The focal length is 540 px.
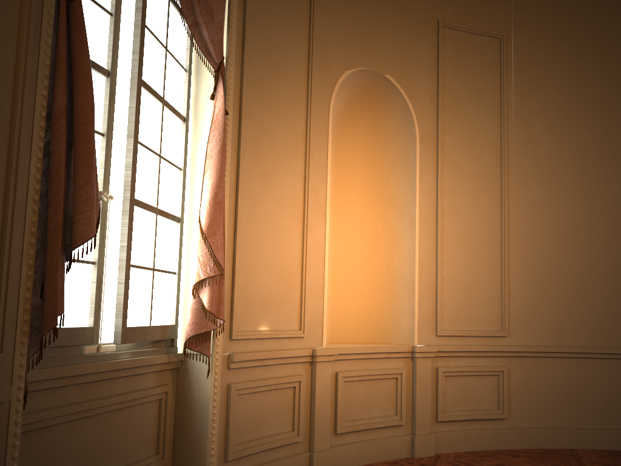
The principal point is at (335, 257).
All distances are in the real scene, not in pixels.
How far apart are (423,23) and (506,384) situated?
328 centimetres

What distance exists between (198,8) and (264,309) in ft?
6.00

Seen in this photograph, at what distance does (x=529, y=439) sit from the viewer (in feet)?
15.4

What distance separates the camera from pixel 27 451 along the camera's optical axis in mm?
2210

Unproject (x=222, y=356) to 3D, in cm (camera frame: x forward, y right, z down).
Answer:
(319, -67, 58)

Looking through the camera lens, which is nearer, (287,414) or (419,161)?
(287,414)

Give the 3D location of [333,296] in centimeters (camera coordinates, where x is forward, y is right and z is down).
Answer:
(460, -2, 33)

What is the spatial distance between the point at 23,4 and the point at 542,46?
462cm

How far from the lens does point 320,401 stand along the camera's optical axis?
3813mm

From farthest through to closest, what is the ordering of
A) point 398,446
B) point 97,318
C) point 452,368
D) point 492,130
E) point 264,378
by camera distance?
point 492,130 > point 452,368 > point 398,446 > point 264,378 > point 97,318

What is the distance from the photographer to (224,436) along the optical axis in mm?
3182

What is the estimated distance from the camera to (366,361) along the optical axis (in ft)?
13.8

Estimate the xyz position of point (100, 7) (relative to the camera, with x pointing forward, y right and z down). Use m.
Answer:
(2.62, -1.15, -1.22)

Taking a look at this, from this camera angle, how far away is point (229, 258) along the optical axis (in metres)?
3.26

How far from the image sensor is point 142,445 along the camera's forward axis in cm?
291

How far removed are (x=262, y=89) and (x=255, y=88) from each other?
66 mm

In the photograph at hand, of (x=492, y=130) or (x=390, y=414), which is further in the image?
(x=492, y=130)

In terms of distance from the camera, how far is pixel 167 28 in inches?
120

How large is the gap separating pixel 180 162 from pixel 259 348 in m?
1.26

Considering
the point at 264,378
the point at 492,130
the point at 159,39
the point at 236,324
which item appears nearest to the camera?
the point at 159,39

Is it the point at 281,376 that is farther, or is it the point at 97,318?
the point at 281,376

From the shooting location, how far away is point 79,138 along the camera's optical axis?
2007 mm

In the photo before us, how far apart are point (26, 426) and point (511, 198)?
415cm
